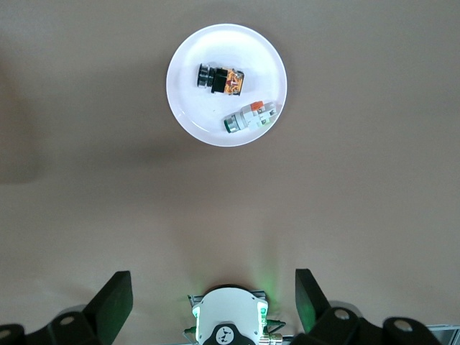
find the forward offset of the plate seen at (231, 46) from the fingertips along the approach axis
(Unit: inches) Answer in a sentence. Moving straight along its axis, the tool tip reaches the level of the plate seen at (231, 46) after 10.7 in.
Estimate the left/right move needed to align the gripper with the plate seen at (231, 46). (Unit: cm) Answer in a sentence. Measured left/right from the fingertips, the plate seen at (231, 46) sits 1.3 cm right.
